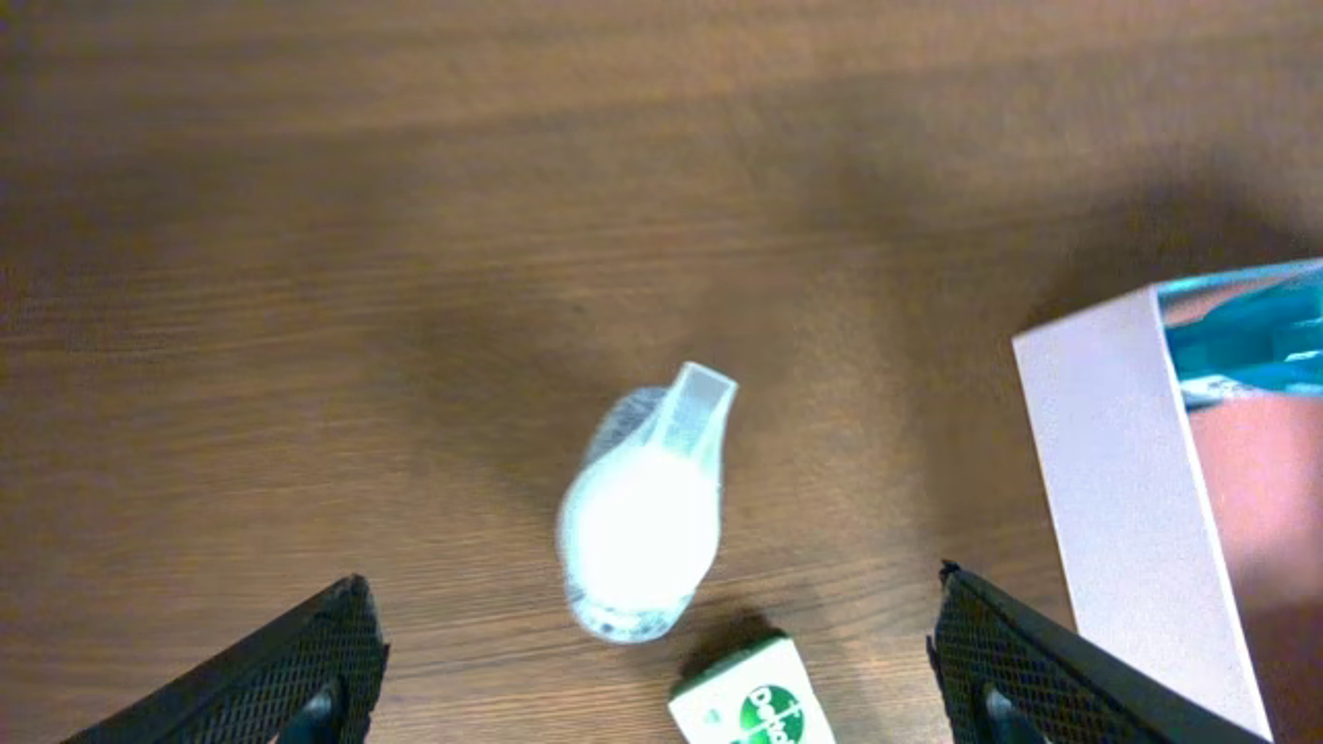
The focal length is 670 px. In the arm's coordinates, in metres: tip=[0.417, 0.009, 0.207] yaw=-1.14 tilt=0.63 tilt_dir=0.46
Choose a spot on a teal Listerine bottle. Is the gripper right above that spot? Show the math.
Teal Listerine bottle: at (1247, 352)
Spot straight below the gripper: (662, 565)
Offset right in the picture ≈ 0.182 m
Offset up in the picture ≈ 0.061 m
Picture right, in the arm's axes = (cos(yaw), sin(yaw)) = (cos(-1.14), sin(-1.14)) = (0.418, -0.909)
Picture up, in the arm's axes = (-sin(yaw), cos(yaw)) = (0.909, 0.418)
Move = offset right × picture right + offset up × picture up = 0.182 × (0.418, -0.909) + 0.061 × (0.909, 0.418) = (0.132, -0.140) m
New position = tip + move = (0.417, 0.009) + (0.132, -0.140) = (0.549, -0.131) m
Length of the move = √(0.132² + (-0.140)²) = 0.192 m
Lined up (within 0.02 m)? 0.192 ≥ 0.02, so no
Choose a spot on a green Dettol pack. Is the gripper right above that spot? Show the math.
Green Dettol pack: at (747, 703)
Spot straight below the gripper: (662, 565)
Offset right in the picture ≈ 0.034 m
Offset up in the picture ≈ -0.070 m
Picture right, in the arm's axes = (cos(yaw), sin(yaw)) = (cos(-1.14), sin(-1.14)) = (0.418, -0.909)
Picture up, in the arm's axes = (-sin(yaw), cos(yaw)) = (0.909, 0.418)
Move = offset right × picture right + offset up × picture up = 0.034 × (0.418, -0.909) + (-0.070) × (0.909, 0.418) = (-0.049, -0.060) m
New position = tip + move = (0.417, 0.009) + (-0.049, -0.060) = (0.368, -0.051) m
Length of the move = √((-0.049)² + (-0.060)²) = 0.077 m
Lined up (within 0.02 m)? 0.077 ≥ 0.02, so no
